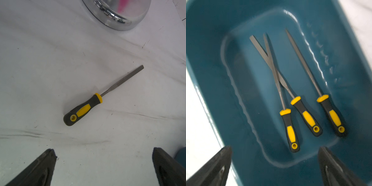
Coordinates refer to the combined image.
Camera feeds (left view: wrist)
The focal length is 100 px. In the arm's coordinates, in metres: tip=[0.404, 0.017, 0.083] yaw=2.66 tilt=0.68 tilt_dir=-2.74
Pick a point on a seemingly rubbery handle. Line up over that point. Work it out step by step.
Seemingly rubbery handle: pixel (83, 109)
Spot straight below the gripper: (78, 130)
Offset right in the picture ≈ 0.003 m
Offset up in the picture ≈ 0.031 m
Picture right, in the arm's axes = (cos(yaw), sin(yaw)) = (cos(2.66), sin(2.66)) = (-0.886, 0.463)
Picture up, in the arm's axes = (-sin(yaw), cos(yaw)) = (-0.463, -0.886)
Move = offset right · picture right + offset up · picture up = 0.003 · (-0.886, 0.463) + 0.031 · (-0.463, -0.886) = (-0.017, -0.026) m
Goal = tip + move = (0.404, 0.017) + (-0.017, -0.026) = (0.387, -0.009) m
Distance to move = √((-0.017)² + (-0.026)²) = 0.031 m
Lined up to begin with (within 0.02 m)? 0.031 ≥ 0.02, so no
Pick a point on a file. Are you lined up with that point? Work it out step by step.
File: pixel (97, 98)
Spot straight below the gripper: (78, 130)
Offset right in the picture ≈ 0.025 m
Offset up in the picture ≈ 0.045 m
Picture right, in the arm's axes = (cos(yaw), sin(yaw)) = (cos(2.66), sin(2.66)) = (-0.886, 0.463)
Picture up, in the arm's axes = (-sin(yaw), cos(yaw)) = (-0.463, -0.886)
Move = offset right · picture right + offset up · picture up = 0.025 · (-0.886, 0.463) + 0.045 · (-0.463, -0.886) = (-0.043, -0.028) m
Goal = tip + move = (0.404, 0.017) + (-0.043, -0.028) = (0.361, -0.011) m
Distance to move = √((-0.043)² + (-0.028)²) = 0.051 m
Lined up (within 0.02 m)? 0.051 ≥ 0.02, so no
